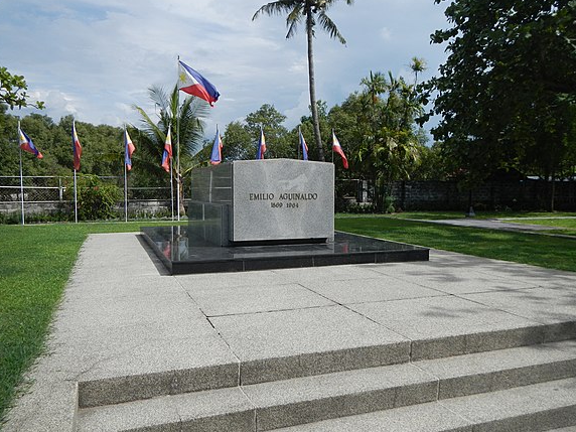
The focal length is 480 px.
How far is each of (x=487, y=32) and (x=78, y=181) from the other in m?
16.5

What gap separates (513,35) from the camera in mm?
11241

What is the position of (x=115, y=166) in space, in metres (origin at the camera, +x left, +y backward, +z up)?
(12.44, -34.88, 3.55)

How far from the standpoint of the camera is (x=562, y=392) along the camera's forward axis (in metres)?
3.68

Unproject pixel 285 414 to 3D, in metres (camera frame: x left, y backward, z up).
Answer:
(0.02, -3.13, -1.28)

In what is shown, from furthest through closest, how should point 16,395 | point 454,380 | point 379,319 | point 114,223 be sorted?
point 114,223 → point 379,319 → point 454,380 → point 16,395

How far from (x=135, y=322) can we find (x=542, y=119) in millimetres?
15183

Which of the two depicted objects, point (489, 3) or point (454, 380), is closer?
point (454, 380)

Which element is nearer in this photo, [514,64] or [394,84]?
[514,64]

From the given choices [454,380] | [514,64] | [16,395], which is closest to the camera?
[16,395]

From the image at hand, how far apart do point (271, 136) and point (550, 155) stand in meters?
18.7

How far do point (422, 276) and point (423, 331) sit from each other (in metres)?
2.81

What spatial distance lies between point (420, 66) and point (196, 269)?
2376 cm

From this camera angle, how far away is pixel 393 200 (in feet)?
84.1

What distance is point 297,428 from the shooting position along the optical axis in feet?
10.2

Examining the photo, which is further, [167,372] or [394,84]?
[394,84]

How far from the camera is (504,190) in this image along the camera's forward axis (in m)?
29.7

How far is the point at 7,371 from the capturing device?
316 centimetres

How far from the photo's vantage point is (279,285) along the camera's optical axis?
6.04m

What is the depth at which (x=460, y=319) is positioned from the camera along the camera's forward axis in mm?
4471

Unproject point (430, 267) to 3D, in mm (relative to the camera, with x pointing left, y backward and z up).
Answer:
(-2254, -7660, -812)

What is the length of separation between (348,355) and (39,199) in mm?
19643

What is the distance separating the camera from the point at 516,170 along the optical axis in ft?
98.7
